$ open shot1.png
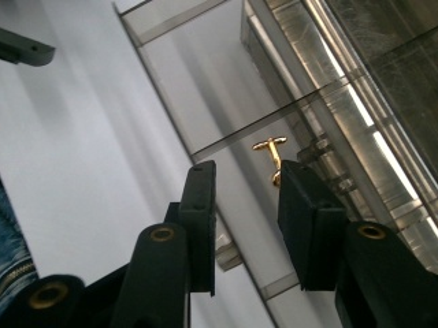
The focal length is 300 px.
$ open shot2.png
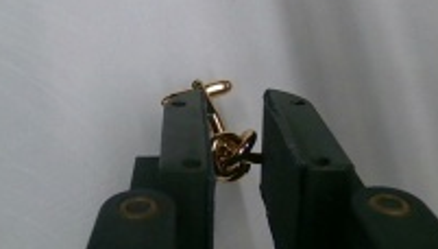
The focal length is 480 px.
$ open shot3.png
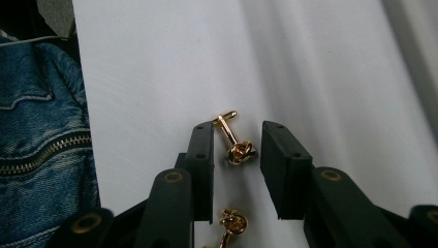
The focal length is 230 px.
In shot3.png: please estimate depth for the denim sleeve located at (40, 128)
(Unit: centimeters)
15.3

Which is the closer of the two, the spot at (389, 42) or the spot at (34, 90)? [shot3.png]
spot at (389, 42)

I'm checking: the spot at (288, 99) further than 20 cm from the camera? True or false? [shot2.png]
False

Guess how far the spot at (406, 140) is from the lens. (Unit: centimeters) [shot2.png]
12.9

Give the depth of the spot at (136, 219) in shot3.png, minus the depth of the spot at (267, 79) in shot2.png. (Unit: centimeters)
-6.8

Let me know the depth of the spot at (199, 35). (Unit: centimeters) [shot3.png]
12.2

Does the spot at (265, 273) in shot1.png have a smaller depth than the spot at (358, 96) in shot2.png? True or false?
False

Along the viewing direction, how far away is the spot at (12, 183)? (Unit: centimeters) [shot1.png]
22.6

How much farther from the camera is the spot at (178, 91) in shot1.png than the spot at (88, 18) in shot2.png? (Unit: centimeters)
10.2

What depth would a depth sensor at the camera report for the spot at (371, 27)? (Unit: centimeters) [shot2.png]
13.1

